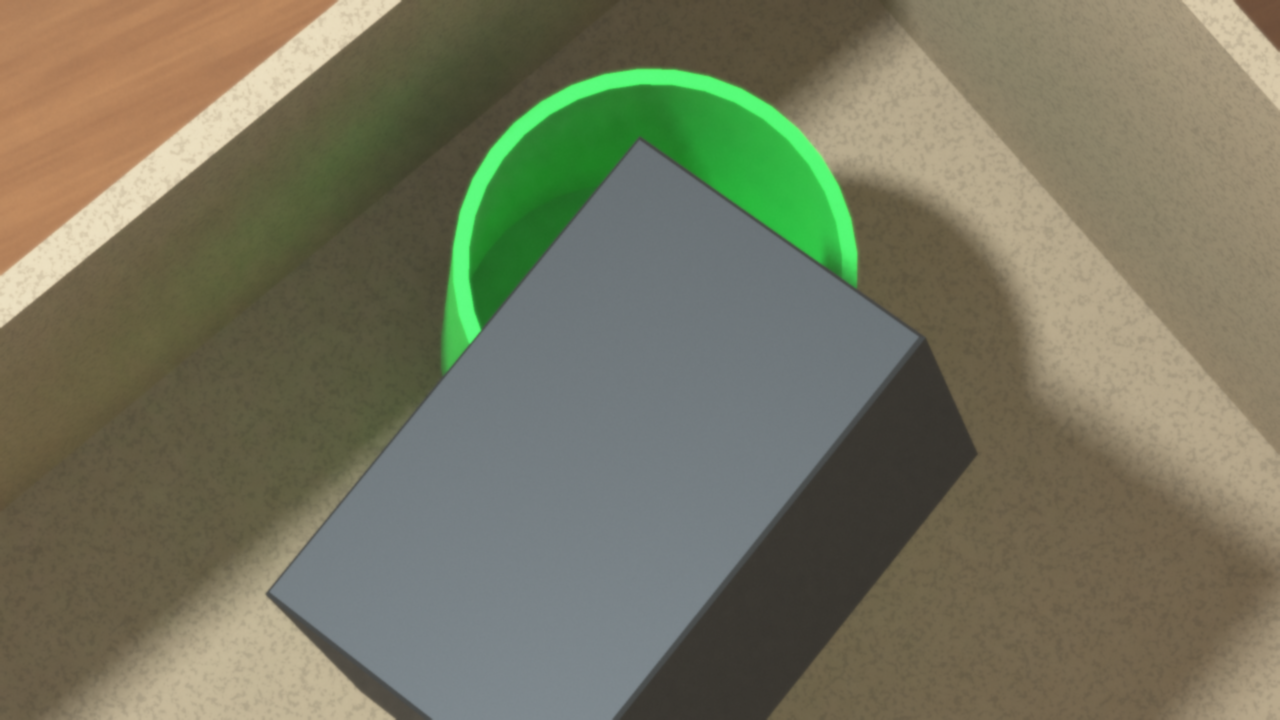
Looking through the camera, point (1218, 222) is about 947 mm away.
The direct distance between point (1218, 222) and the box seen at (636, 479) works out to 166 mm.
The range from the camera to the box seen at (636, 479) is 840 mm.
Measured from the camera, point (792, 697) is 1012 mm away.
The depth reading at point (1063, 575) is 1020 mm.
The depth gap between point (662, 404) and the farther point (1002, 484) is 179 mm.
